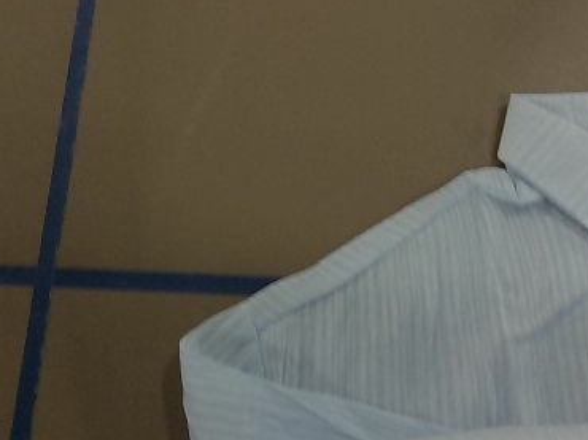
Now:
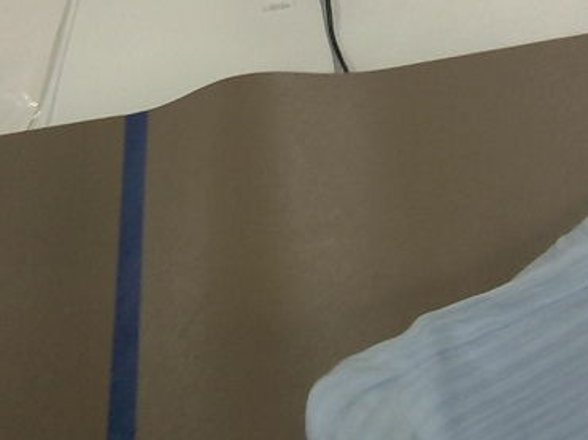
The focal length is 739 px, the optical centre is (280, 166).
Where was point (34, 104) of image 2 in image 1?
out of view
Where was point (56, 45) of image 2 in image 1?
out of view
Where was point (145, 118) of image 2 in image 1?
out of view
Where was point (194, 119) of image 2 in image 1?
out of view
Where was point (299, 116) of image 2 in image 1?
out of view
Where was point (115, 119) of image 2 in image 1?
out of view
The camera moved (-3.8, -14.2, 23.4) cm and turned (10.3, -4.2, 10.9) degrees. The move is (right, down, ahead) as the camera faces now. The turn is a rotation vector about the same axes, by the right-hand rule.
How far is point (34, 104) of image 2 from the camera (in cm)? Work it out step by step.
Same point in image 1: out of view, so can't triangulate
Depth ~ 46.1 cm
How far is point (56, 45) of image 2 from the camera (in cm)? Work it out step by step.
Same point in image 1: out of view, so can't triangulate
Depth ~ 48.8 cm
